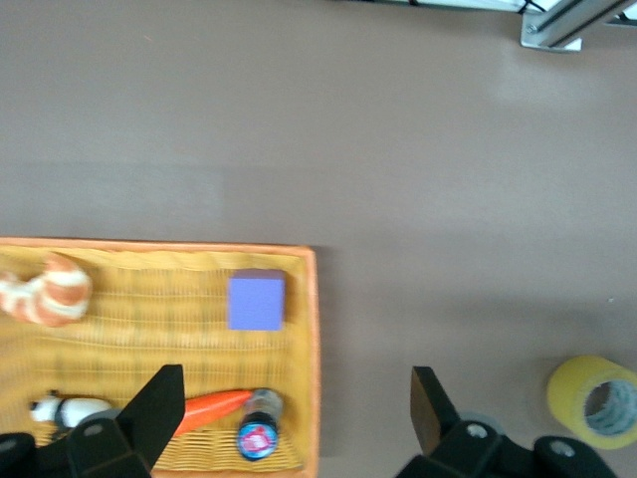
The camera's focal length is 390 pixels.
Input: what is distance of the toy carrot to the camera
Output: 48.4 cm
Input: Along the approach axis only, how far from the fingertips to the toy croissant?
Output: 27.2 cm
Input: Tell me which way, left or right, the TCP should go for the toy carrot.
Output: left
Input: which way to nudge the arm for the toy croissant, left or right
Output: left
Input: In the wrist image, what vertical offset does the toy carrot have from the end effector's pointing axis?
Output: 17.1 cm down
